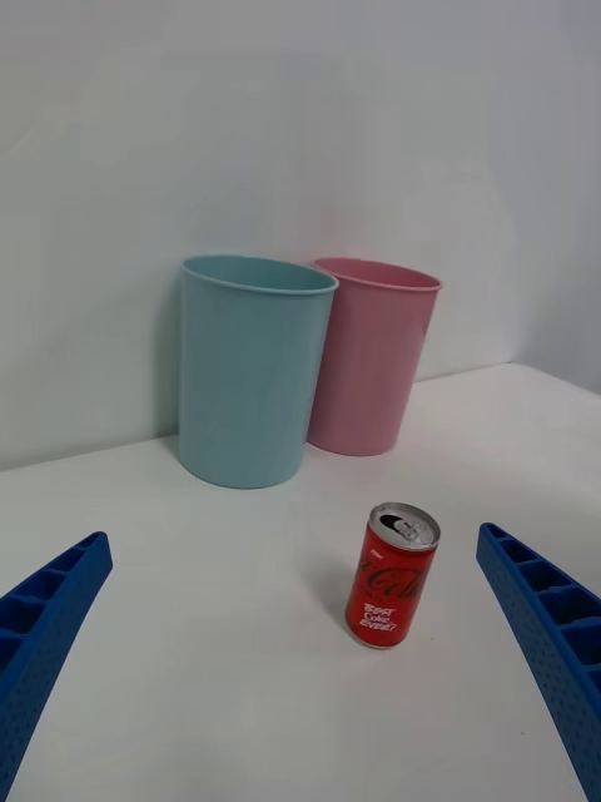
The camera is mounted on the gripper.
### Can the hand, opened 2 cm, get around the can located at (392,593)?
Nope.

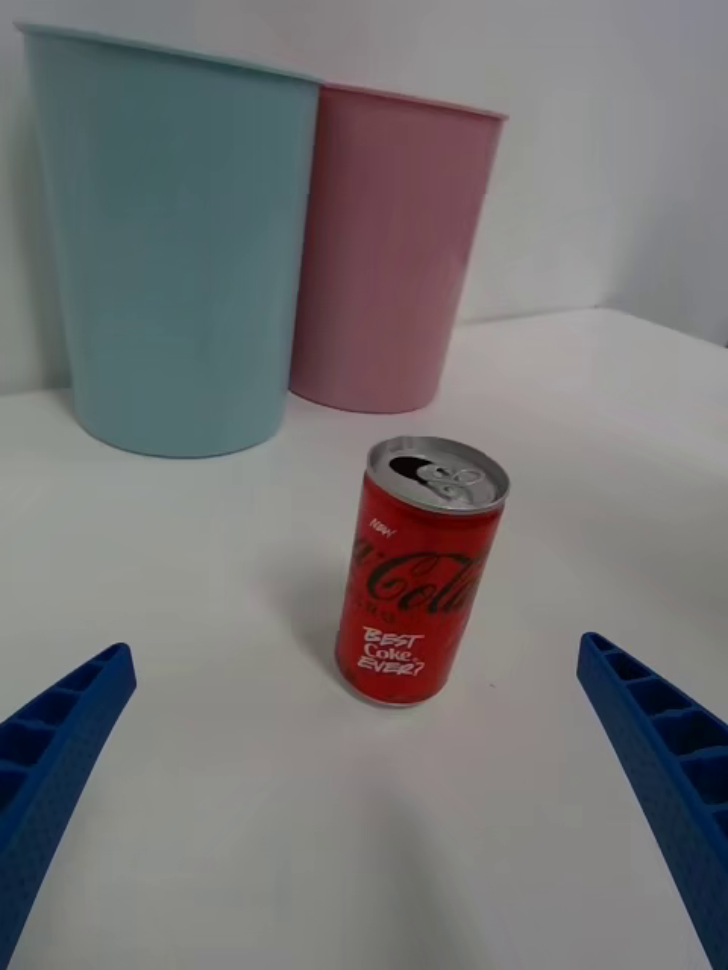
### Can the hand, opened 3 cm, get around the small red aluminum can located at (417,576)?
Nope.

